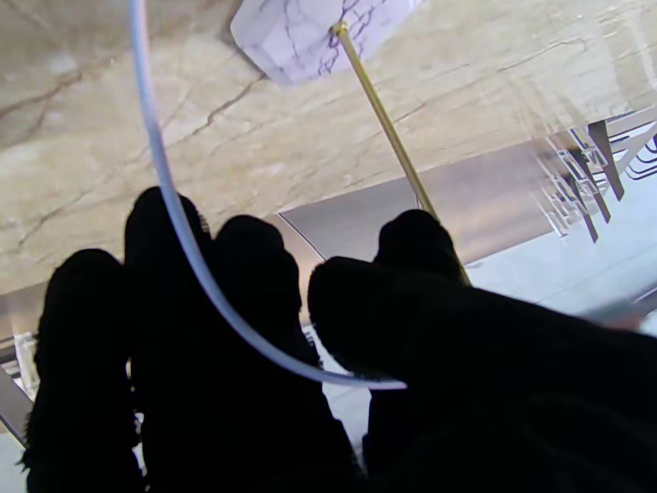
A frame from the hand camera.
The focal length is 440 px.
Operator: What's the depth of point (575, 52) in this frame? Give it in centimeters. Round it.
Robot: 42 cm.
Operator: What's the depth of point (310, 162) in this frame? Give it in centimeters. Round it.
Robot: 40 cm.
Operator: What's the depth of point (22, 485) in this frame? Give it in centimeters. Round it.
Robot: 38 cm.
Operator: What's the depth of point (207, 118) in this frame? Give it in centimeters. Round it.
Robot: 27 cm.
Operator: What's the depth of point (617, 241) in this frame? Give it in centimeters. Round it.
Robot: 80 cm.
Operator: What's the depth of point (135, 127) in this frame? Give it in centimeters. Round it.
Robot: 25 cm.
